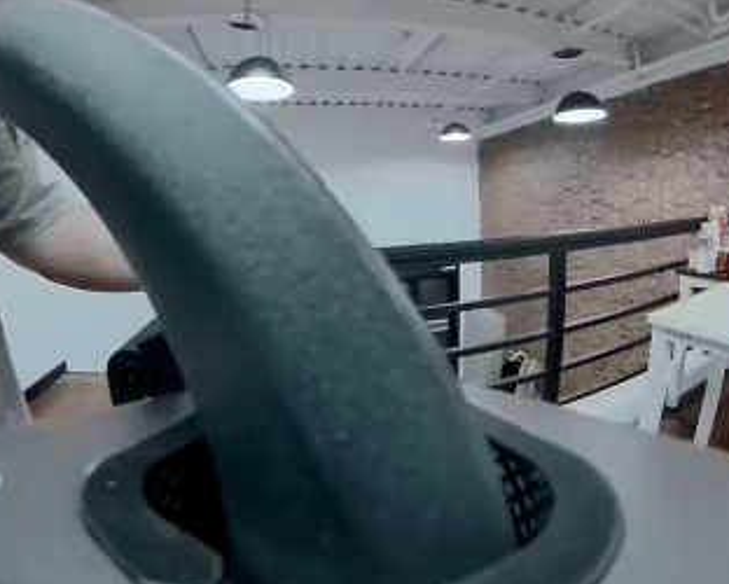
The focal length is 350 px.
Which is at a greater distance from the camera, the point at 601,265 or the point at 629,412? the point at 601,265
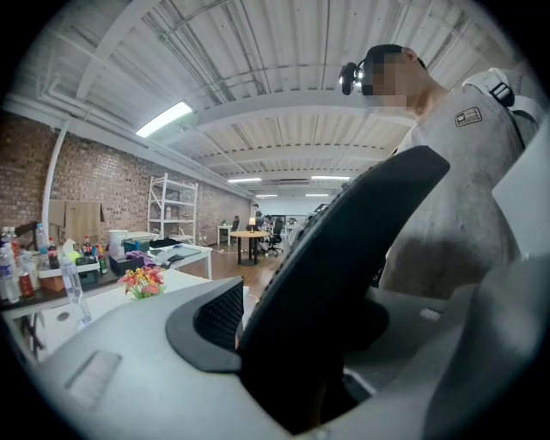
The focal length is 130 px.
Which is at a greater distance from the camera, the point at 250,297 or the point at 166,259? the point at 250,297
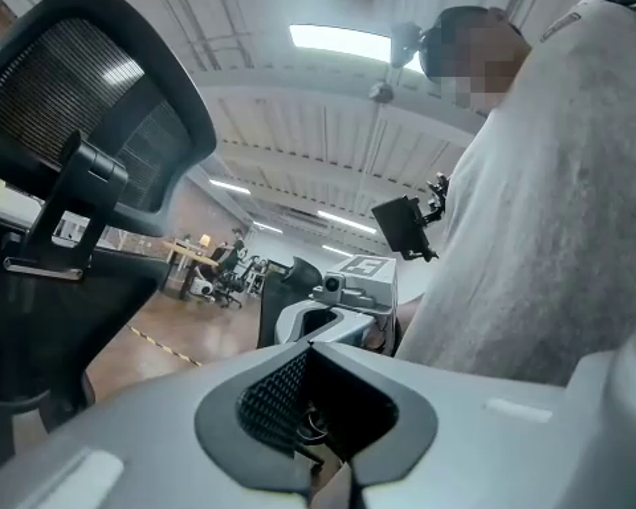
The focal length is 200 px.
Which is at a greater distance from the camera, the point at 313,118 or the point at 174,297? the point at 174,297
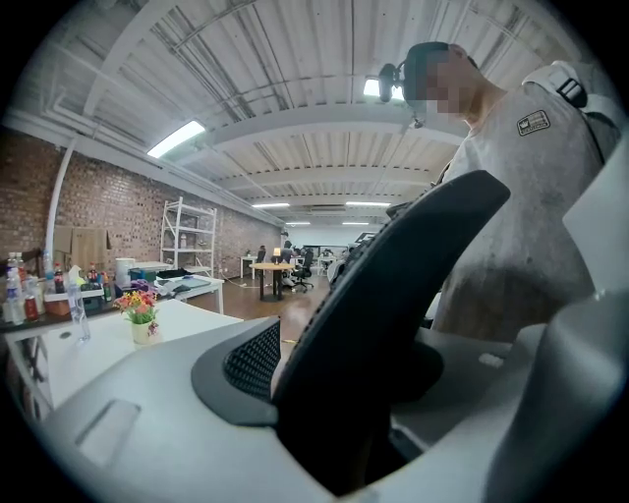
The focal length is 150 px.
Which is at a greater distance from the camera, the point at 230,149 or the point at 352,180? the point at 352,180
